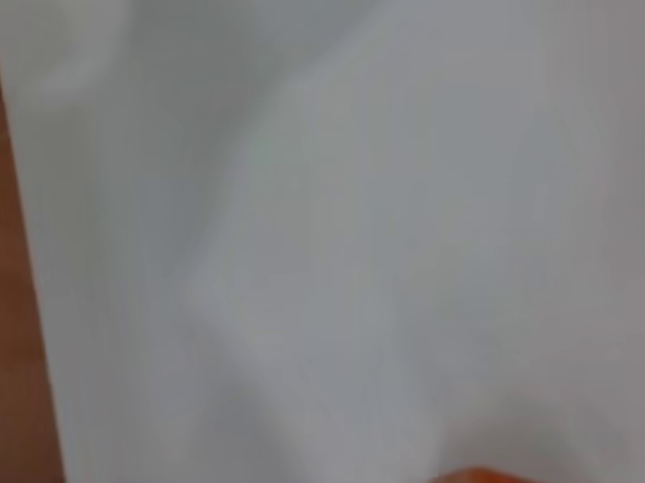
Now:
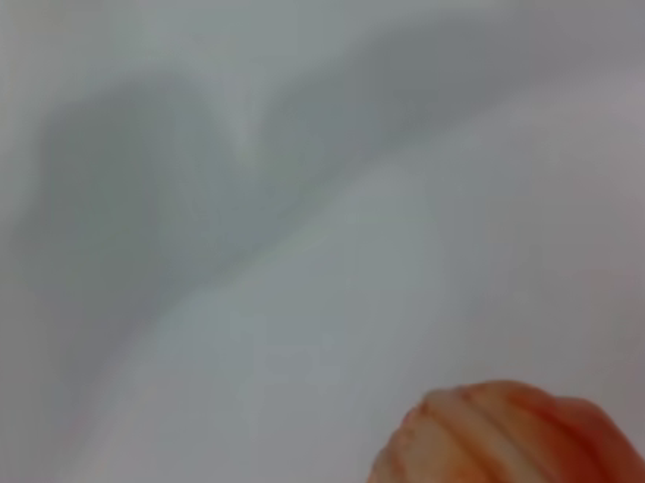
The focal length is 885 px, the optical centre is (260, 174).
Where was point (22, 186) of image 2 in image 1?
[115, 29]
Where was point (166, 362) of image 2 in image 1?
[268, 168]
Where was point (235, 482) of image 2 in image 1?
[343, 262]
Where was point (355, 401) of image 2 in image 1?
[446, 181]
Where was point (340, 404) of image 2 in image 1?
[432, 185]
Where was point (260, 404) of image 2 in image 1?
[357, 194]
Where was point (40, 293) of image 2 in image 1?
[147, 123]
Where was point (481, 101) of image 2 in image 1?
out of view
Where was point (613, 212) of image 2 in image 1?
out of view
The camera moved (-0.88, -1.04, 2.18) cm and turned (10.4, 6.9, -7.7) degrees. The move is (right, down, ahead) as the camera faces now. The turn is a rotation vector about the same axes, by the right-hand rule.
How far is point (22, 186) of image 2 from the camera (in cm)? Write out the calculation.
Match in image 1: (115, 29)
Lens distortion: small
Corrected for the turn = (115, 29) rotated by (-10.4, -6.9, 7.7) degrees = (16, 163)
Disparity in y = 163 - 186 = -23 px
Pixels from centre = 163 - 174 = -11 px
Depth = (focal length * move down - pixels from centre * move ahead) / disparity = (885 * (-1.04) - (-11) * 2.18) / (-23) = (-920.4 - (-23.98)) / (-23) = -896.42 / (-23) = 39.0 cm
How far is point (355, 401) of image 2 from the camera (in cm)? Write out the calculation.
Match in image 1: (446, 181)
Lens distortion: small
Corrected for the turn = (446, 181) rotated by (-10.4, -6.9, 7.7) degrees = (326, 360)
Disparity in y = 360 - 401 = -41 px
Pixels from centre = 360 - 174 = 186 px
Depth = (focal length * move down - pixels from centre * move ahead) / disparity = (885 * (-1.04) - 186 * 2.18) / (-41) = (-920.4 - 405.48) / (-41) = -1325.88 / (-41) = 32.3 cm
